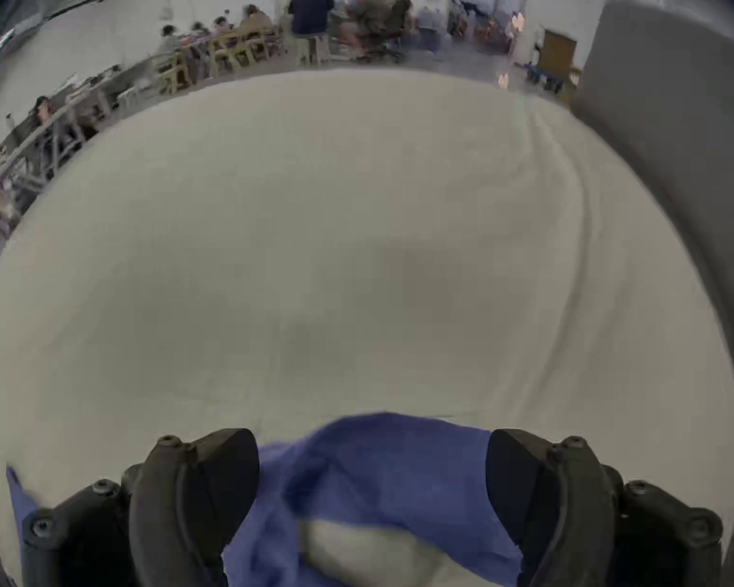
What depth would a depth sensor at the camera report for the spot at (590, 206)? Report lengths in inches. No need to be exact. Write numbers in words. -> Eleven inches
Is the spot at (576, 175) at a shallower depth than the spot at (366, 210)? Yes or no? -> No
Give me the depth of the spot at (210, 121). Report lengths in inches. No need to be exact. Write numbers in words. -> Nineteen inches
